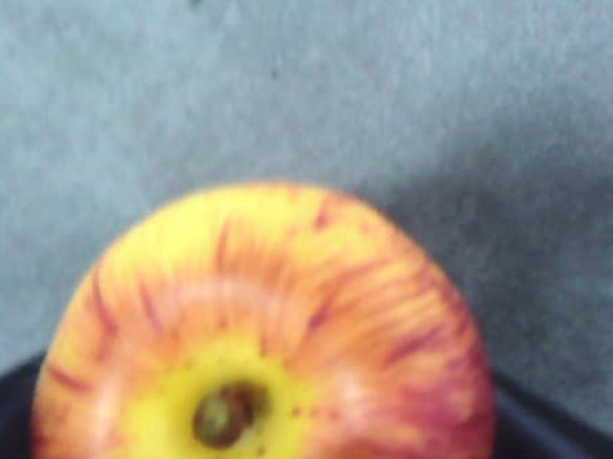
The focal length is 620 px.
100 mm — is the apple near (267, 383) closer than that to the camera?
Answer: yep
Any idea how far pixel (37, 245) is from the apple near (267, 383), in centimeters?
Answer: Estimated: 9 cm.
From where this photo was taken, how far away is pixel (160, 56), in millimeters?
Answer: Somewhere near 148 mm.
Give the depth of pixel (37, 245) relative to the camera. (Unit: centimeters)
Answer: 14 cm, roughly.
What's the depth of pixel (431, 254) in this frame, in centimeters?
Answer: Roughly 14 cm from the viewpoint.
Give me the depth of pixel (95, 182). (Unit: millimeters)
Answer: Estimated at 144 mm.
